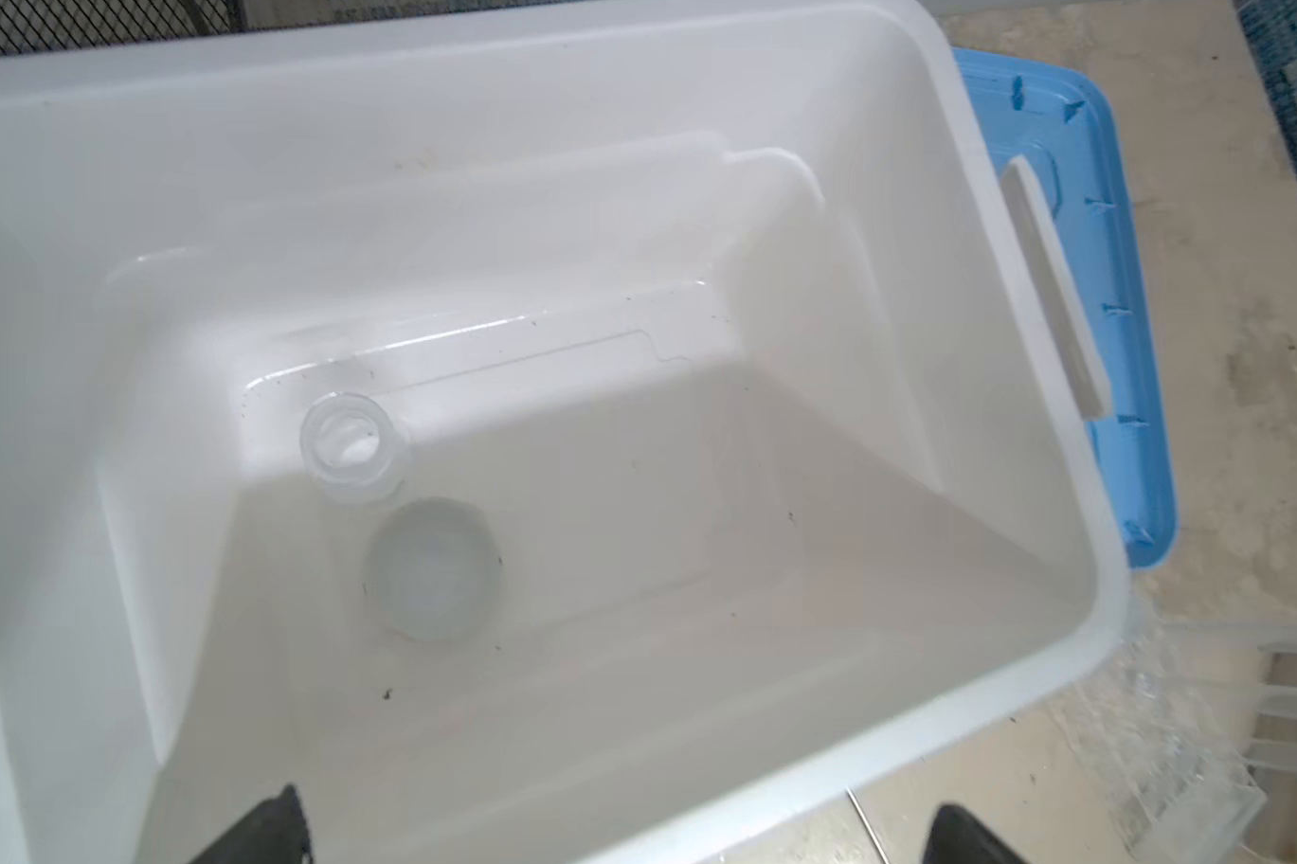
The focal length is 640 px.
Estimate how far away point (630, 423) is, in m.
0.361
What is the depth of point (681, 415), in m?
0.369
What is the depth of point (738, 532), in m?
0.366
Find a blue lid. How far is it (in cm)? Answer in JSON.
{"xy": [1045, 116], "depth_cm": 46.2}
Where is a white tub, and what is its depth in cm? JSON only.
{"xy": [635, 234], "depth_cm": 32.1}
